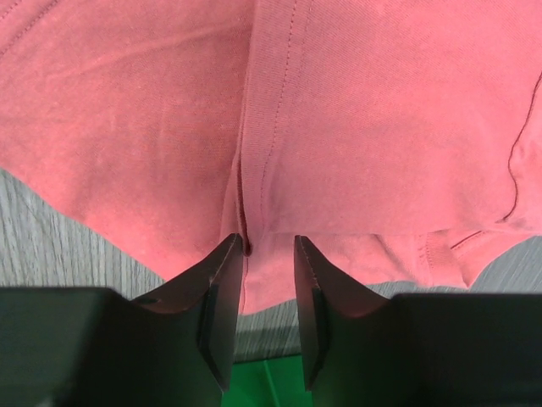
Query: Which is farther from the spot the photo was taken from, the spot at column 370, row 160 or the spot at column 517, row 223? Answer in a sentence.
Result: For the spot at column 370, row 160 versus the spot at column 517, row 223, the deeper object is the spot at column 517, row 223.
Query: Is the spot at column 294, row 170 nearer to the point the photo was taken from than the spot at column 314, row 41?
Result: no
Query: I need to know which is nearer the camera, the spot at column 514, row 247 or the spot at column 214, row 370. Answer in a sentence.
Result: In this photo, of the spot at column 514, row 247 and the spot at column 214, row 370, the one closer to the camera is the spot at column 214, row 370.
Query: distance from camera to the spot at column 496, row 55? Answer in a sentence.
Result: The spot at column 496, row 55 is at a depth of 15.9 centimetres.
